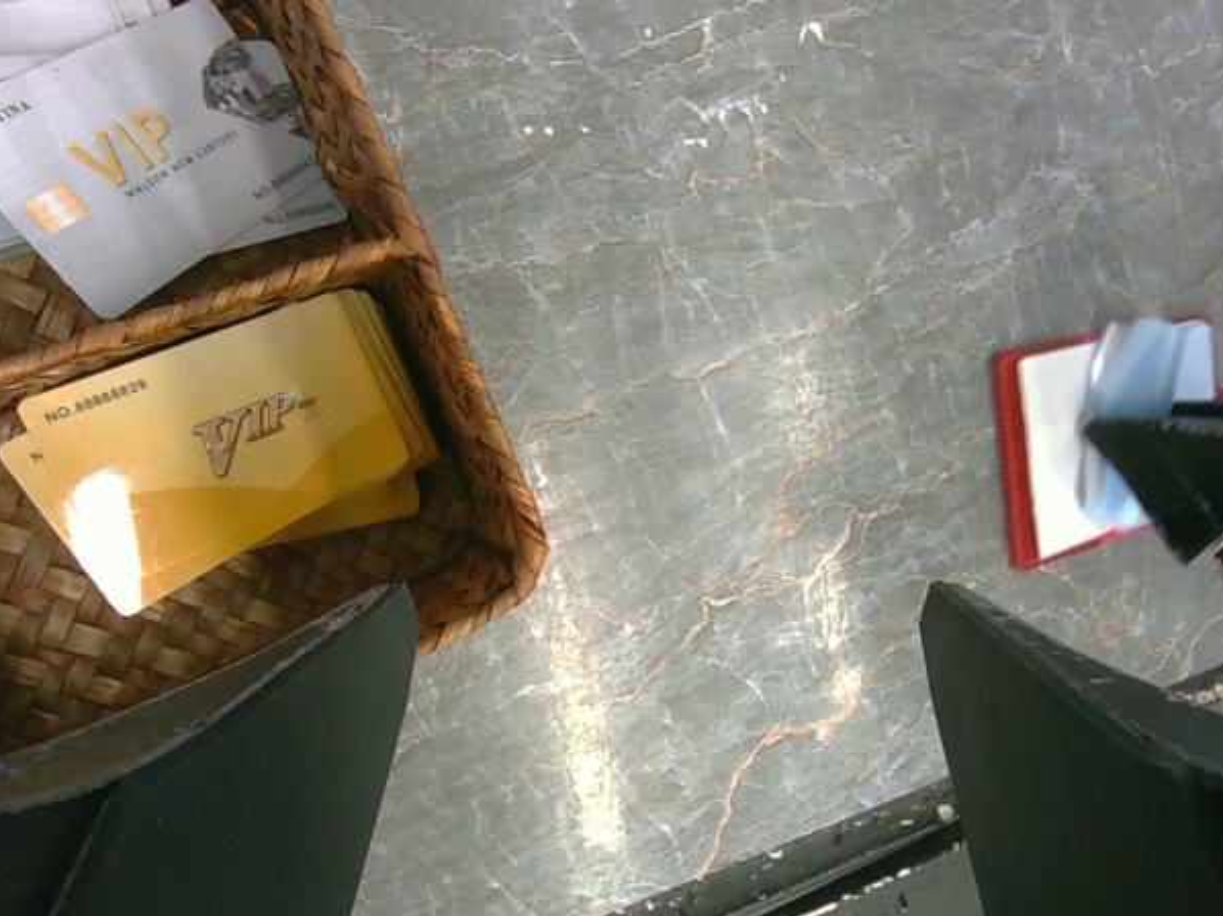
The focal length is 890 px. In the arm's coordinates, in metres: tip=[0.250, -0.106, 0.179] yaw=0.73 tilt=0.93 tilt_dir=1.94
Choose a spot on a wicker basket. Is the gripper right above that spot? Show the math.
Wicker basket: pixel (477, 420)
Where the gripper would land: (515, 552)
Error right in the image ≈ -0.010 m
Error up in the image ≈ 0.035 m
Image right, in the arm's axes = (cos(yaw), sin(yaw)) = (cos(0.73), sin(0.73)) = (0.745, 0.667)
Image up, in the arm's axes = (-sin(yaw), cos(yaw)) = (-0.667, 0.745)
Move = error right · image right + error up · image up = -0.010 · (0.745, 0.667) + 0.035 · (-0.667, 0.745) = (-0.031, 0.019) m
New position = tip + move = (0.250, -0.106) + (-0.031, 0.019) = (0.219, -0.087) m
Distance to move = √((-0.031)² + 0.019²) = 0.036 m
Lined up (within 0.02 m)? 0.036 ≥ 0.02, so no
